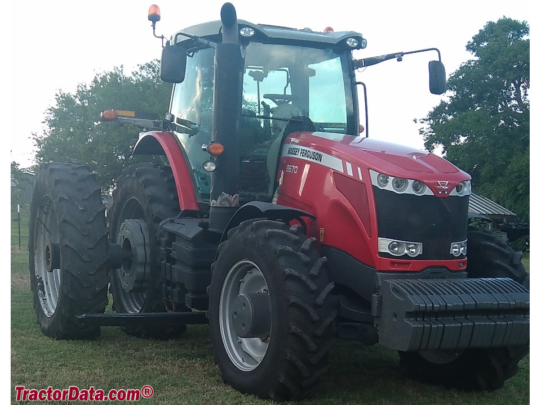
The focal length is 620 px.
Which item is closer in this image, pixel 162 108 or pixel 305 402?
pixel 305 402

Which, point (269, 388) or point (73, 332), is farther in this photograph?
point (73, 332)

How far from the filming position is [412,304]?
12.0 ft

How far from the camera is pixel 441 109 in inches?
981

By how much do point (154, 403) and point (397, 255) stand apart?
186cm

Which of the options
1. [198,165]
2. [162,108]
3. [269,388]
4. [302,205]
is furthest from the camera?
[162,108]

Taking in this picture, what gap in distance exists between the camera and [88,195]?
226 inches

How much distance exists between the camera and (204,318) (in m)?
5.30

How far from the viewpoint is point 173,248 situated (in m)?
5.34

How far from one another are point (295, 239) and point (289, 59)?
6.49 feet

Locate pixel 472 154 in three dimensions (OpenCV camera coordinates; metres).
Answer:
(6.77, -1.62, 20.91)

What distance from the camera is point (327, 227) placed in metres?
4.45

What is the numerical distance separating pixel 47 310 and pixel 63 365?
1387mm

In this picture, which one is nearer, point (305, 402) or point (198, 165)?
point (305, 402)

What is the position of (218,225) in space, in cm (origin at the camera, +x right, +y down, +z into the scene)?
(-41, 18, 495)

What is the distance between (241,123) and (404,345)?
7.67ft

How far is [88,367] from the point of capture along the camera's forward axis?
4.86 m

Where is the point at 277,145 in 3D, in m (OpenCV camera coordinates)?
(0.06, -0.47, 5.13)

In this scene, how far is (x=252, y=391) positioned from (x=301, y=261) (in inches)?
37.8

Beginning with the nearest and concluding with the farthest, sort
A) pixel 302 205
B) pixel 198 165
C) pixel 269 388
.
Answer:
pixel 269 388 → pixel 302 205 → pixel 198 165

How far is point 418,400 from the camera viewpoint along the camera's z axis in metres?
4.36

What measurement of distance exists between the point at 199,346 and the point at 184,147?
6.09 ft

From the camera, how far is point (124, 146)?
90.3 ft
